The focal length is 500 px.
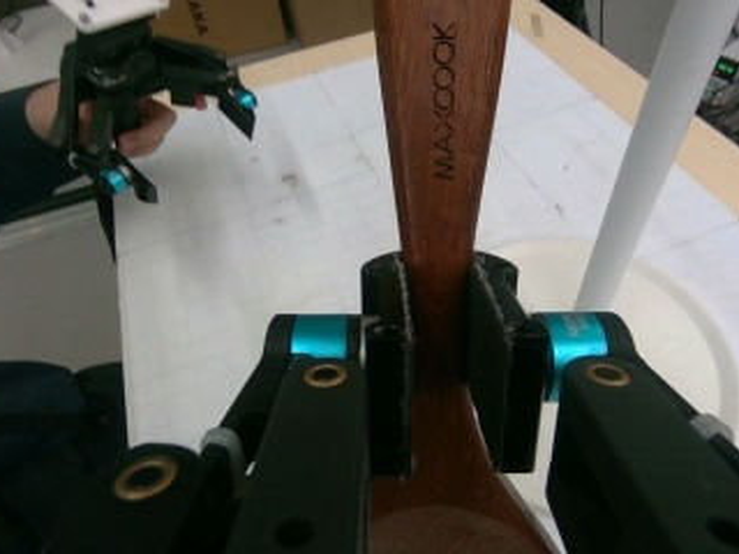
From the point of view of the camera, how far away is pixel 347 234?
1.438 feet

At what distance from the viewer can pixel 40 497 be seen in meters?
0.419

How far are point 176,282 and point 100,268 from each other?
1.094 metres

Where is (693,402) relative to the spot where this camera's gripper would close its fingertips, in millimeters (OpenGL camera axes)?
(187, -71, -188)

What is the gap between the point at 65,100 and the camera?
0.347m

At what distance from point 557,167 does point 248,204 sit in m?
0.291

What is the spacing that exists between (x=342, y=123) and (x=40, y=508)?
0.444 m

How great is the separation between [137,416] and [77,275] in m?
1.183

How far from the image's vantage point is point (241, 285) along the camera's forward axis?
1.365ft

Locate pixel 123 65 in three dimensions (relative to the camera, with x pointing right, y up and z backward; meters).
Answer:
(-0.174, 0.150, -0.359)

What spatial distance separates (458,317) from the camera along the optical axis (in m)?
0.098

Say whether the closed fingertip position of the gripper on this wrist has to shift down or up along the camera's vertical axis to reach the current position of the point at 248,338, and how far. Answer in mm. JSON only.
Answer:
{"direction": "down", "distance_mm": 40}

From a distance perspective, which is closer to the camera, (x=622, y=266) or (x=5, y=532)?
(x=622, y=266)

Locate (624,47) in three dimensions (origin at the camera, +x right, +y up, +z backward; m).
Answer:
(0.880, 0.792, -1.693)

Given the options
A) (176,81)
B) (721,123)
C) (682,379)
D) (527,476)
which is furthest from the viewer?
(721,123)

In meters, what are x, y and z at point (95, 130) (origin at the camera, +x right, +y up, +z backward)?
(-0.187, 0.101, -0.348)

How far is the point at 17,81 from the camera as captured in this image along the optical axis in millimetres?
1770

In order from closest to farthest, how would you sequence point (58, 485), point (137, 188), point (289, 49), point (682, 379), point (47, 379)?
point (682, 379) → point (137, 188) → point (58, 485) → point (47, 379) → point (289, 49)

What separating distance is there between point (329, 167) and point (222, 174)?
10.8cm

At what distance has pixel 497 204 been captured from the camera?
44.0 cm

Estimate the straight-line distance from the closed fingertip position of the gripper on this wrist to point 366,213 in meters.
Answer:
0.345

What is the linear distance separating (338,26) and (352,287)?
1.709m

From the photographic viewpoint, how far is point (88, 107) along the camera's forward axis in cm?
36.3

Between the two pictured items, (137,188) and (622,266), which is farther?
(137,188)

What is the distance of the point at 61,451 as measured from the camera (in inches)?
17.52

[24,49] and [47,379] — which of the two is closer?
[47,379]

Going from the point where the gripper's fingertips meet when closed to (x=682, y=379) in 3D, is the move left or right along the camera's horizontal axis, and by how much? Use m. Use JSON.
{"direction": "right", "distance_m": 0.185}
